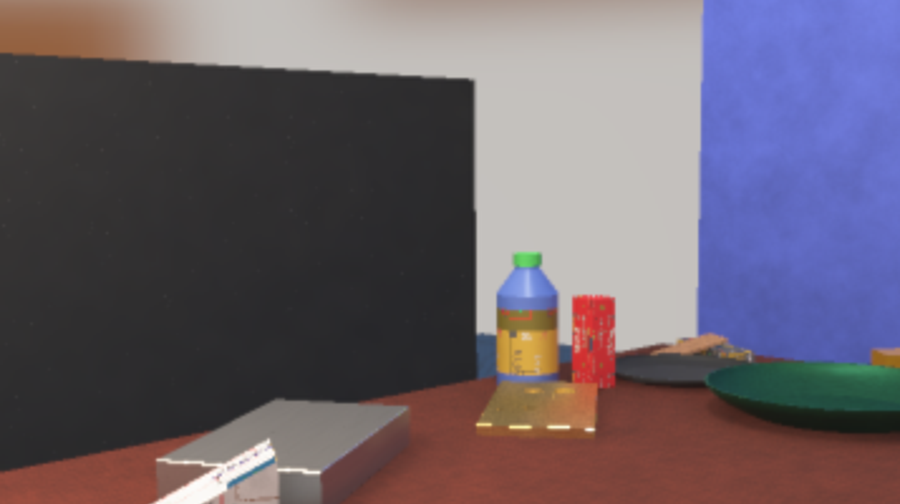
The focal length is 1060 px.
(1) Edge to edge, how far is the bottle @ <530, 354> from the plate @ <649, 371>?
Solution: 2.1 inches.
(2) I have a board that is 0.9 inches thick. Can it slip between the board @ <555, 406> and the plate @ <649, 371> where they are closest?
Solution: Yes.
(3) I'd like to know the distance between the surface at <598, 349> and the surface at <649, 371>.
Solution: 4.6 inches.
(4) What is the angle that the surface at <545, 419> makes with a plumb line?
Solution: 88°.
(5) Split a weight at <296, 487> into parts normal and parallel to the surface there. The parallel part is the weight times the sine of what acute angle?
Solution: 90°.
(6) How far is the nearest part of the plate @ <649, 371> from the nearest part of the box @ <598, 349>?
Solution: 0.4 inches.
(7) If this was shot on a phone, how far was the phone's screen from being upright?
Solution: 4°.
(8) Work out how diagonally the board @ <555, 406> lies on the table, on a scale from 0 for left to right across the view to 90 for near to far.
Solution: 81°.
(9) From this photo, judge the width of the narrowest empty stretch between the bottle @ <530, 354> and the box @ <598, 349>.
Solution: 0.5 inches.
